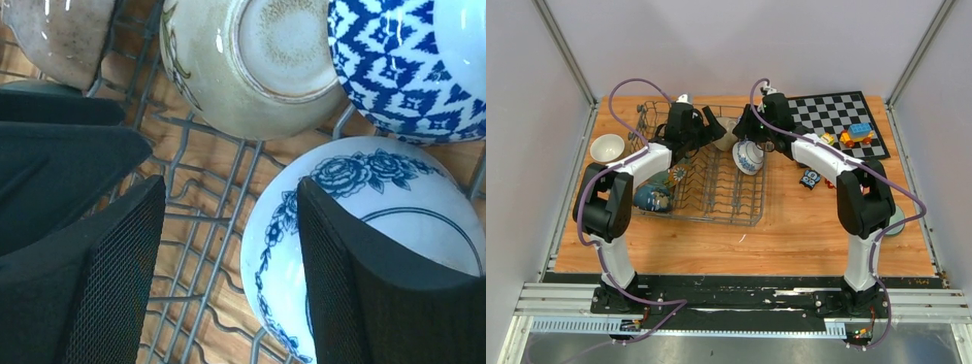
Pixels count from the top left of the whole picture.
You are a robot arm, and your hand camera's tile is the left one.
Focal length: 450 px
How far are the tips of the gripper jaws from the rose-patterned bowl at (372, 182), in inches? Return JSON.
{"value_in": 2.5}
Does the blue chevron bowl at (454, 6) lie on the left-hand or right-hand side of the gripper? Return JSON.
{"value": "right"}
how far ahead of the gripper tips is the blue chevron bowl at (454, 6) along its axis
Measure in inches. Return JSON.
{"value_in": 2.0}
